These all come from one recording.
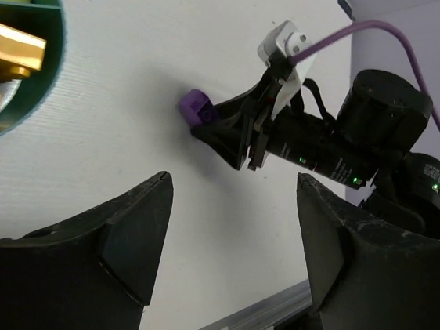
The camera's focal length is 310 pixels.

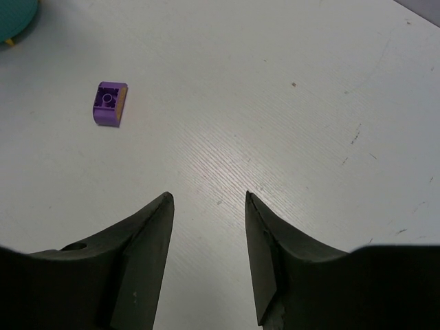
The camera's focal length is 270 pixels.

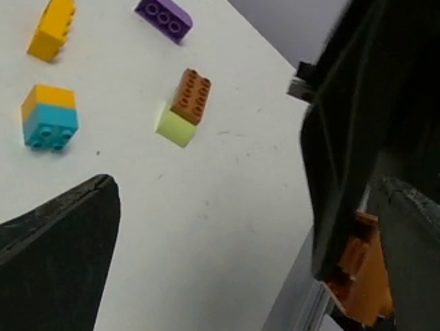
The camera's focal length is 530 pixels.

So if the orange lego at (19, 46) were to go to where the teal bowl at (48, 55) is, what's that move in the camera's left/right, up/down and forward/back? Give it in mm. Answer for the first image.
5 mm to the right / 0 mm down / 18 mm forward

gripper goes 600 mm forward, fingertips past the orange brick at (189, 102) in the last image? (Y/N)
Y

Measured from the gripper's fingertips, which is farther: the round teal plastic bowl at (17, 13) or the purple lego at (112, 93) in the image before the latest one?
the round teal plastic bowl

